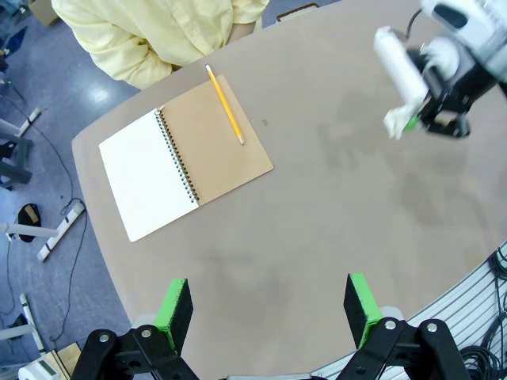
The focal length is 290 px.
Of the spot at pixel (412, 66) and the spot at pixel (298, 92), the spot at pixel (298, 92) is lower.
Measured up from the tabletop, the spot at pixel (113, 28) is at 10.1 cm.
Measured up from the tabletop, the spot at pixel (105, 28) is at 11.4 cm.
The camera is 45.1 cm above the tabletop.
